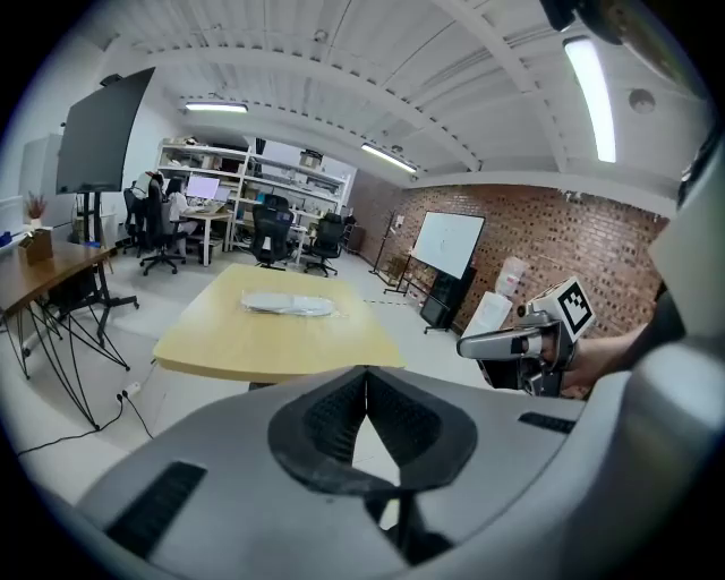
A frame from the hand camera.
estimated depth of the spot at 312,223: 342 centimeters
range the bag at 291,303 to the spot at 281,272: 32 centimeters
direct distance the spot at 393,270–the spot at 245,250: 323 centimeters
depth at the bag at 291,303: 52 centimeters
viewer distance to the spot at 281,272: 77 centimeters
viewer distance to the spot at 245,250: 301 centimeters
the spot at 393,270 depth estimate: 393 centimeters
depth of the spot at 415,315: 270 centimeters
